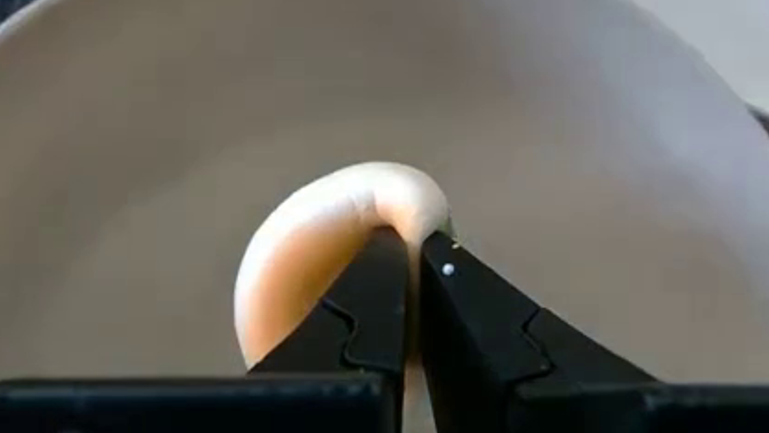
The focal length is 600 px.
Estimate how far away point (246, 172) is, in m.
0.132
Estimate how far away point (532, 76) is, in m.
0.141
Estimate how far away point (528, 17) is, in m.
0.136
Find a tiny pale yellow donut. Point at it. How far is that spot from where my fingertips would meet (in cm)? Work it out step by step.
Where the fingertips would meet: at (423, 263), depth: about 11.0 cm
Tiny pale yellow donut: at (373, 196), depth: about 11.1 cm
Ahead = object depth - fingertip depth = 11.1 - 11.0 = 0.1 cm
Right of the fingertips: about -0.9 cm
Down from the fingertips: about -1.2 cm
Total distance = sqrt(ahead^2 + right^2 + down^2) = sqrt(0.1^2 + (-0.9)^2 + (-1.2)^2) = 1.5 cm
